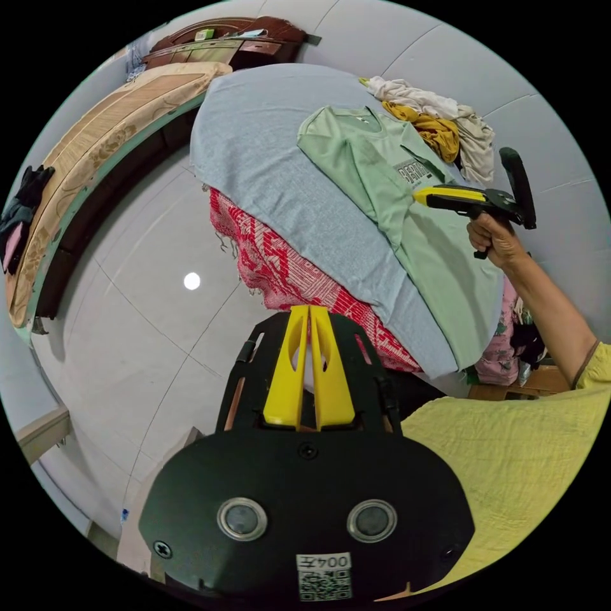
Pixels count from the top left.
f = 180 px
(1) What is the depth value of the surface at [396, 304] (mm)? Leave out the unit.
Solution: 273
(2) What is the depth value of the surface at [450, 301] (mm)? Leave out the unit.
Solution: 332
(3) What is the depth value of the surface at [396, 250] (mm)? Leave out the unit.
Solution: 279
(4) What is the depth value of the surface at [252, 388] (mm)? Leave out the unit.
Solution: 70
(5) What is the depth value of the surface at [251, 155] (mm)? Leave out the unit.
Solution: 210
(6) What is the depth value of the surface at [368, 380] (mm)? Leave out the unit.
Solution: 74
